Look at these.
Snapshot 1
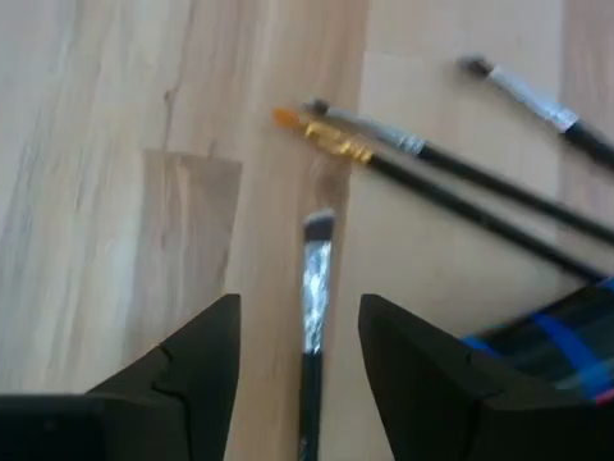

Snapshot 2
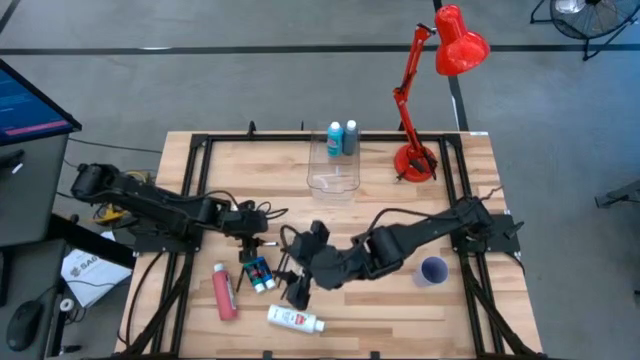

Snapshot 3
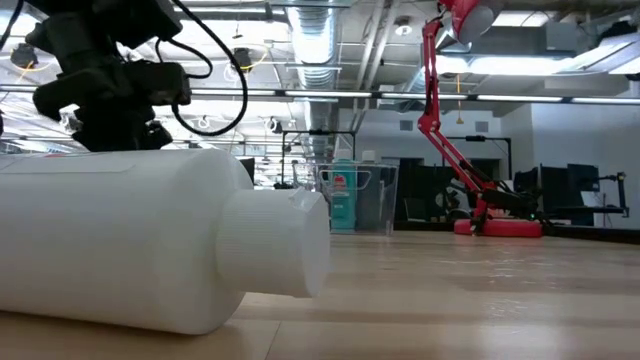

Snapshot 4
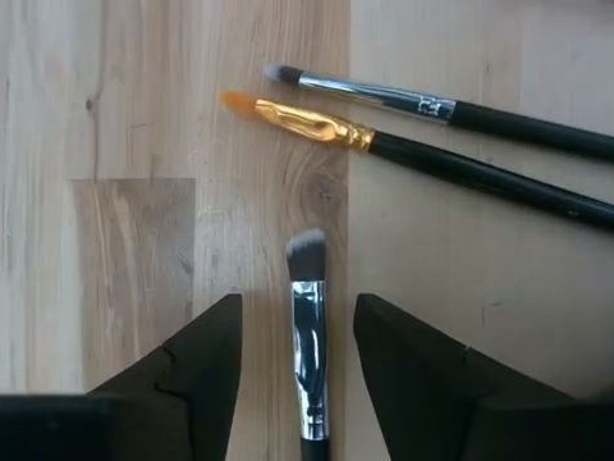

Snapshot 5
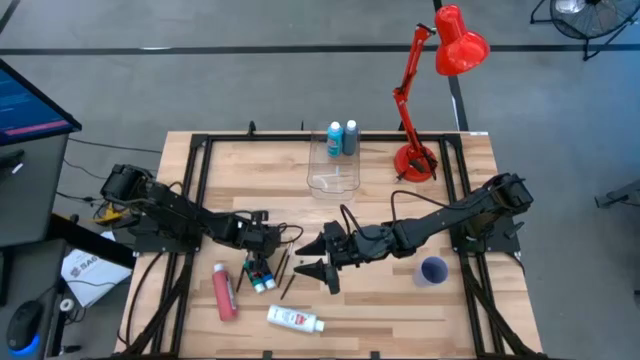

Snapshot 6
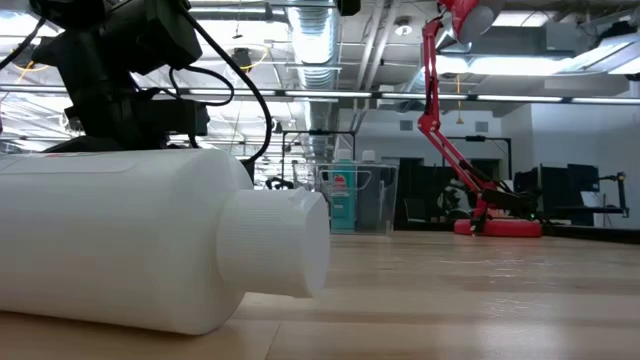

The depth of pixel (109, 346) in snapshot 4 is 0.115 metres.
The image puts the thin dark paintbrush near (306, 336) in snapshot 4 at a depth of 0.109 metres.
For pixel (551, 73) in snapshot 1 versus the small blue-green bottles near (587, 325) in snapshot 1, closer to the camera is the small blue-green bottles near (587, 325) in snapshot 1.
